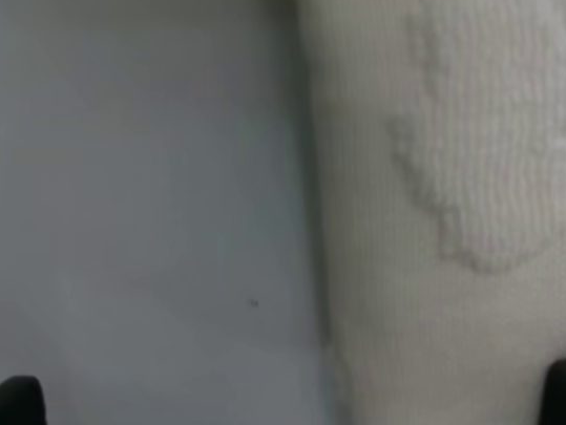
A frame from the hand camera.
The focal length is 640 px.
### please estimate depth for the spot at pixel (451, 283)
Depth: 0.113 m.

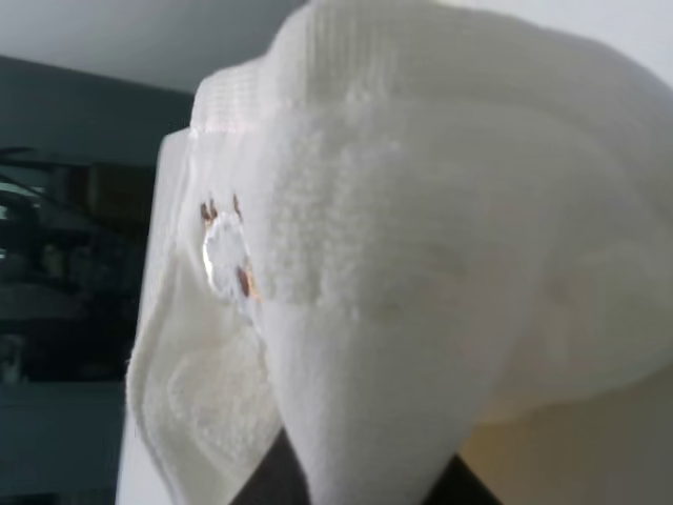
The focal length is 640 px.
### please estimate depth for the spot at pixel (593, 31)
Depth: 0.161 m.

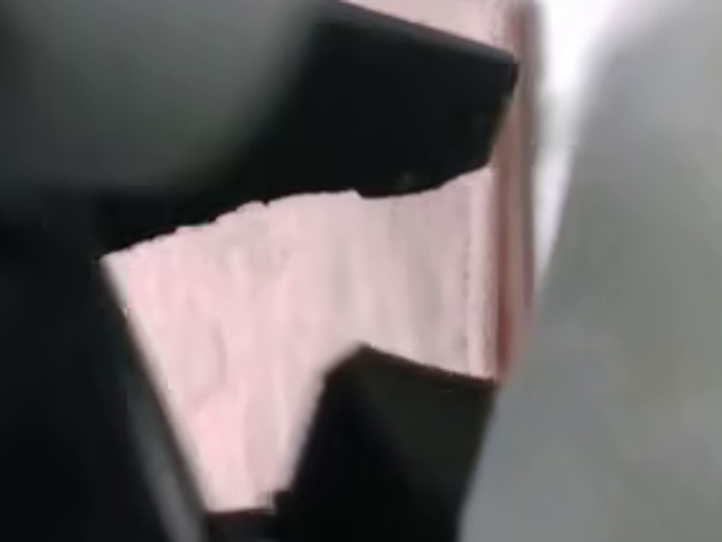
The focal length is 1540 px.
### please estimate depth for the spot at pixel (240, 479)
Depth: 0.342 m.

